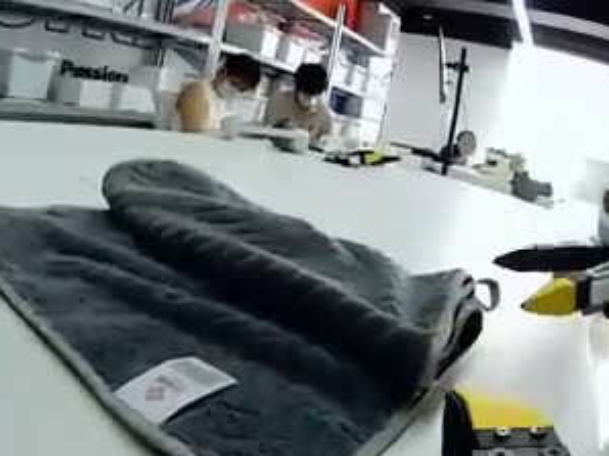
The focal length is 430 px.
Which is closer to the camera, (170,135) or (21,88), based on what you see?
(170,135)

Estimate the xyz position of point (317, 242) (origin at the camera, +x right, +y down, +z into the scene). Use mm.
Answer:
(10, 10, 316)

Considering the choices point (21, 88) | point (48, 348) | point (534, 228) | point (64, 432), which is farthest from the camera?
point (21, 88)

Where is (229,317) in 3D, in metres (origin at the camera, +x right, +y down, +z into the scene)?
(-0.041, 0.051, 0.236)

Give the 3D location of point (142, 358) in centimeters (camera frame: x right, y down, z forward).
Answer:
(-7.6, 6.4, 19.1)

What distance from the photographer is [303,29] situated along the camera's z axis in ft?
13.41

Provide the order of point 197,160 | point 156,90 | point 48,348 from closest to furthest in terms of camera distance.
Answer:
point 48,348 < point 197,160 < point 156,90

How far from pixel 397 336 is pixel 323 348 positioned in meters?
0.04

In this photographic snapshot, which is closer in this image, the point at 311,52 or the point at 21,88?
the point at 21,88

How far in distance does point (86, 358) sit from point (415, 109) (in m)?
6.11

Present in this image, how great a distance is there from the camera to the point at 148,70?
244.7 centimetres

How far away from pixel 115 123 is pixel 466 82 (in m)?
5.26

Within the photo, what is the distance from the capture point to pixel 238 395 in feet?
0.61

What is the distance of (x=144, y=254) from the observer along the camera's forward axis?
305 mm

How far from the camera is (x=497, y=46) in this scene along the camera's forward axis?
18.576 ft

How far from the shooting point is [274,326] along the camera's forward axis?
24.2 cm

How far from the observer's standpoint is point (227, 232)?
32.2cm

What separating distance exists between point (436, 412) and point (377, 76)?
5.45 metres

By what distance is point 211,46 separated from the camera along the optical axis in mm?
2538

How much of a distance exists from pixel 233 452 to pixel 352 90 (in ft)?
15.58

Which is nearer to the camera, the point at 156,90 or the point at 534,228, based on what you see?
the point at 534,228

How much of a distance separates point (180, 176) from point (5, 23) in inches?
97.60

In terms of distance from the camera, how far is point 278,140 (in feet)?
4.70
